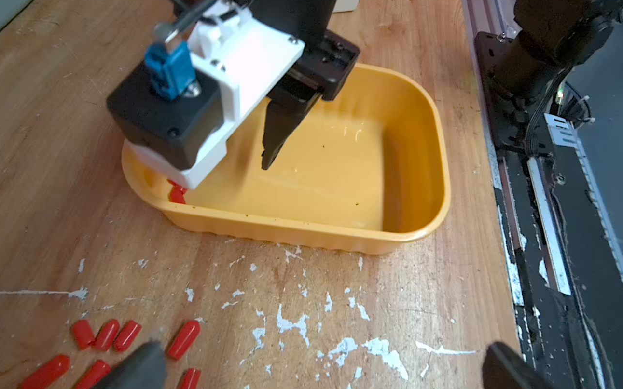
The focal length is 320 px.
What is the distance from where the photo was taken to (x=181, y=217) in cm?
23.6

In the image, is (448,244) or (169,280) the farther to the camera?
(448,244)

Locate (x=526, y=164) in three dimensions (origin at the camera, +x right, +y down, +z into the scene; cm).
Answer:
(24.8, -3.3, 36.7)

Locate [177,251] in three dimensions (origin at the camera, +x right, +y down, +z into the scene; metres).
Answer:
(-0.107, 0.042, 0.267)

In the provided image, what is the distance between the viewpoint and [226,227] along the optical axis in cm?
25.2

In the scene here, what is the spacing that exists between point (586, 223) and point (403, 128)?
0.21m

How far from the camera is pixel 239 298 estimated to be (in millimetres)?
258

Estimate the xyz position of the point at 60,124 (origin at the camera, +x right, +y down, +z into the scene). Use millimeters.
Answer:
(-234, -62, 305)

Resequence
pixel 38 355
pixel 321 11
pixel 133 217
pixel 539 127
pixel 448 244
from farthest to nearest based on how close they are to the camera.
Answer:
1. pixel 539 127
2. pixel 448 244
3. pixel 133 217
4. pixel 38 355
5. pixel 321 11

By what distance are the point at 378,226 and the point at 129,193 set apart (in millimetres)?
221

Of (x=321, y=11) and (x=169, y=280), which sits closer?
(x=321, y=11)

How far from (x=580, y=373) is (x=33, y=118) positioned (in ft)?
1.71

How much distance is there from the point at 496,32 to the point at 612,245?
0.32 metres

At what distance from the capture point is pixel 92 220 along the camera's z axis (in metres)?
0.27

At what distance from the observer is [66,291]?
244 millimetres

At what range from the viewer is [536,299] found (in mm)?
293

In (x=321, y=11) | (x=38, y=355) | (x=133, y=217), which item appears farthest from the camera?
(x=133, y=217)

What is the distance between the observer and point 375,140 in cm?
34.5

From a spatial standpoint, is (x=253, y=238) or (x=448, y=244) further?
(x=448, y=244)

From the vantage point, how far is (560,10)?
0.31 metres

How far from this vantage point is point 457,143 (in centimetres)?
36.3

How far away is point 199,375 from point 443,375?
17.8 centimetres

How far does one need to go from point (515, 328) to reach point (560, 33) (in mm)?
277
